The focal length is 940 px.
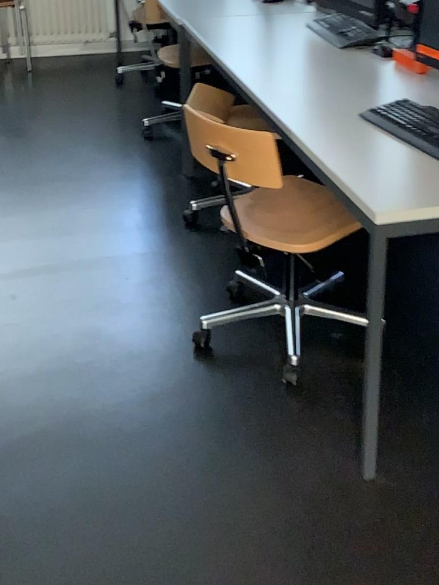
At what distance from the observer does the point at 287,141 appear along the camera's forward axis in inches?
97.5

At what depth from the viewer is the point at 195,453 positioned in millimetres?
2500

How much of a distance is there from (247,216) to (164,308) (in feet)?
1.93

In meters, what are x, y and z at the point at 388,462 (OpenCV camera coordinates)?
(0.43, 0.43, 2.45)

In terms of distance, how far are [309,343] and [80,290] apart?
84 cm

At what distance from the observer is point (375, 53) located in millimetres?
3384

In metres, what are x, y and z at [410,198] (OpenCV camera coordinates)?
(0.43, -0.21, 2.09)

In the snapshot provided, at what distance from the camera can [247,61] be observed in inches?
127

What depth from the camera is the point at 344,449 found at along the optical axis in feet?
8.20

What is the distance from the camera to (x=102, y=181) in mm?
4160

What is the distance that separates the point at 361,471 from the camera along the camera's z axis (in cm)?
241

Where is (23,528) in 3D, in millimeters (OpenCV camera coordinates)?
(-451, 538, 2262)

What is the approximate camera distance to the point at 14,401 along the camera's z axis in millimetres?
2702

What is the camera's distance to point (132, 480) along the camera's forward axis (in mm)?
2412
